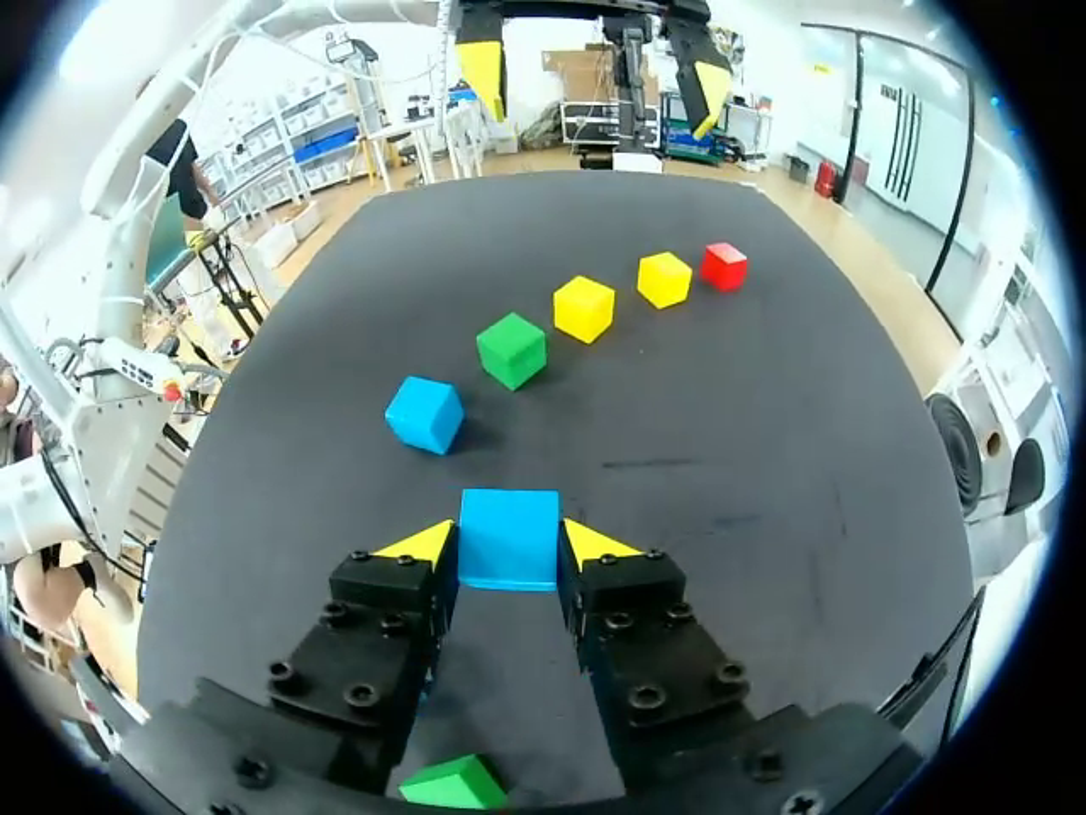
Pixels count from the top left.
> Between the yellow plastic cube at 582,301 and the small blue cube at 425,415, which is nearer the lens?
the small blue cube
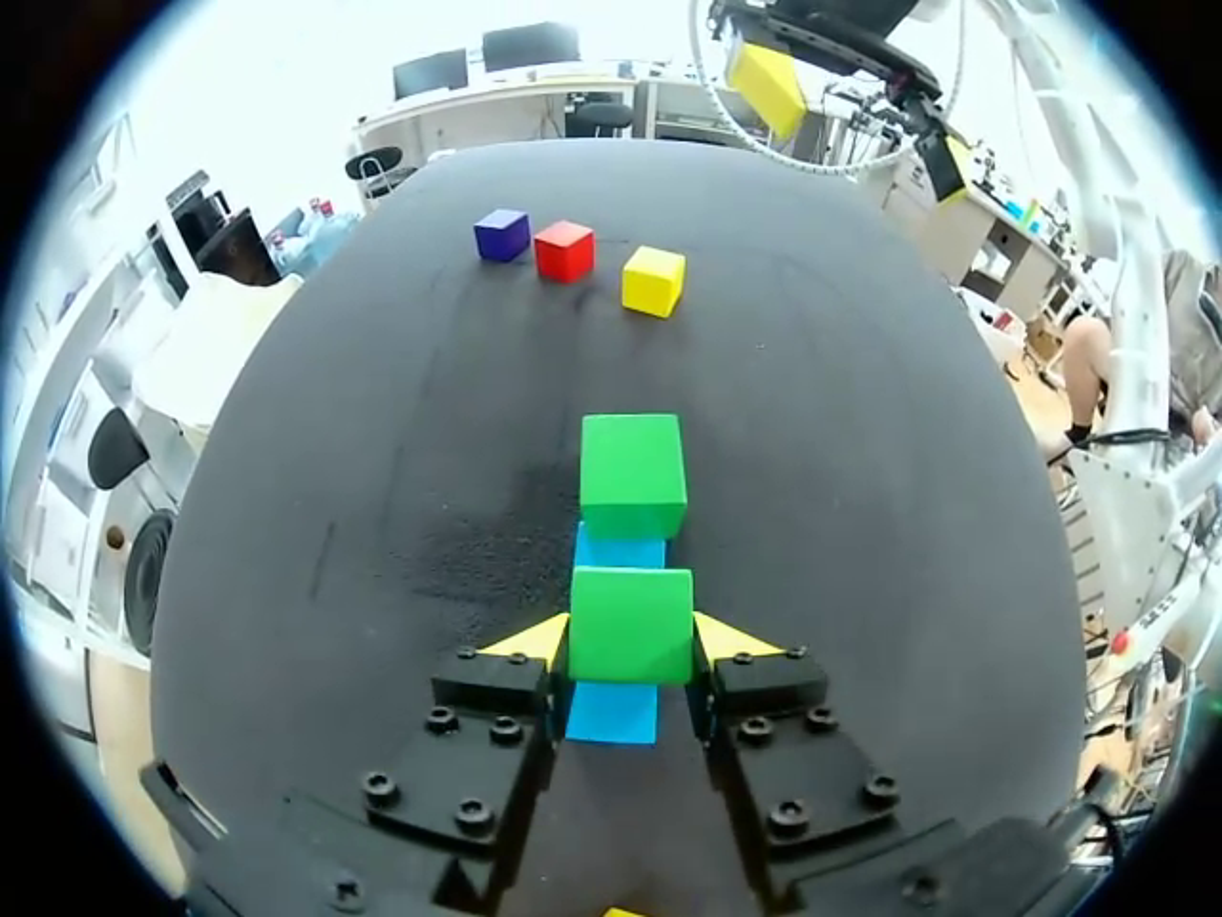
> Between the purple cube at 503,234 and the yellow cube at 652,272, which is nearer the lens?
the yellow cube
